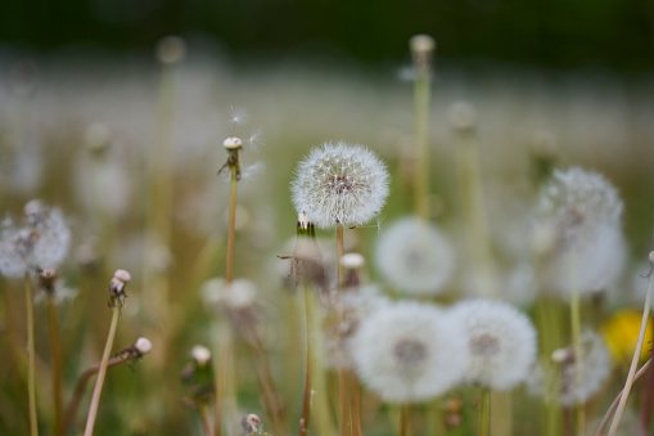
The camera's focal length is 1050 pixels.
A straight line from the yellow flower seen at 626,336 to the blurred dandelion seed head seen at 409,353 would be 32.7 centimeters long.
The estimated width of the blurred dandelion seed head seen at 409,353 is 4.8 centimeters.
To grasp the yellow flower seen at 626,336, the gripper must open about 3.5 centimeters.
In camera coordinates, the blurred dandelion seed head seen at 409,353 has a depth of 42.3 centimeters.
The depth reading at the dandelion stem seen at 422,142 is 60.3 centimeters.
